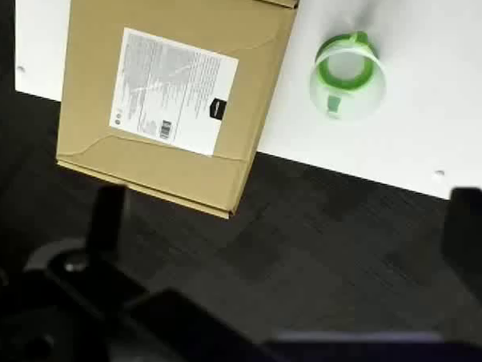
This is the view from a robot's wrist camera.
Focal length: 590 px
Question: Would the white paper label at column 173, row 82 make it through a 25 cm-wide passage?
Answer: yes

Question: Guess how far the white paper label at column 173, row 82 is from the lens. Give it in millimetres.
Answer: Close to 710 mm.

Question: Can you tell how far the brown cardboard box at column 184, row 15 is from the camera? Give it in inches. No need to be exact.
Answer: Roughly 26 in from the viewpoint.

